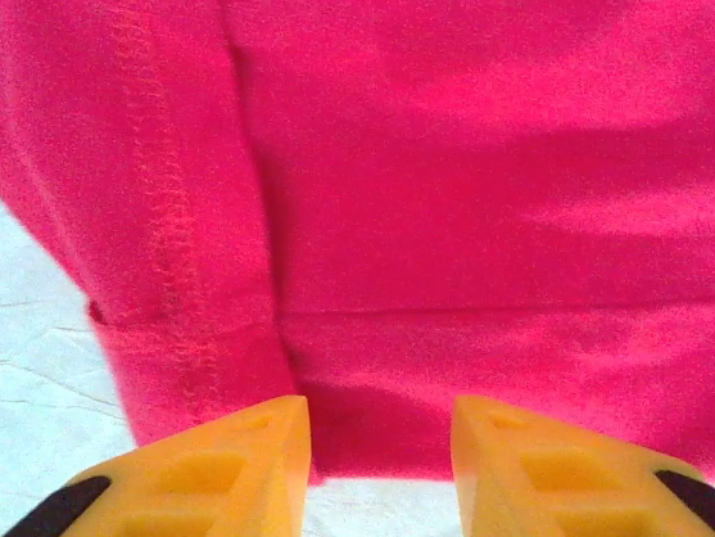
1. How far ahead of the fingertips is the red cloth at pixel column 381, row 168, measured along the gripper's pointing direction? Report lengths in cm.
3.5 centimeters.
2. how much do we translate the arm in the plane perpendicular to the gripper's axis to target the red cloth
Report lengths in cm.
0.0 centimeters to the right, then 3.7 centimeters up.
